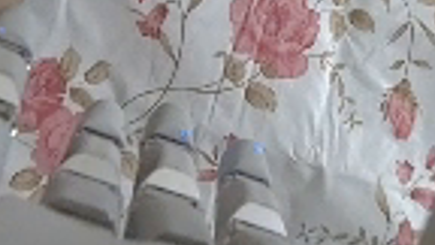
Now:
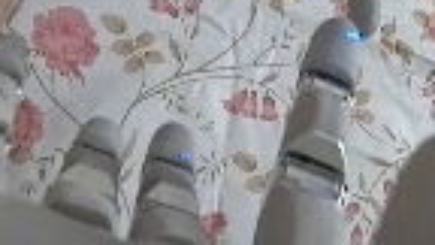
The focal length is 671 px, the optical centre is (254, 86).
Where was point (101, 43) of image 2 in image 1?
out of view
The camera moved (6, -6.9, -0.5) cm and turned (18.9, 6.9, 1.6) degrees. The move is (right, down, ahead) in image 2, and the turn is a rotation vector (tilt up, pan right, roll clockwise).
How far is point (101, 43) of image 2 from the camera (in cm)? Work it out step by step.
In image 1: out of view, so can't triangulate
Depth by eye: about 65.7 cm
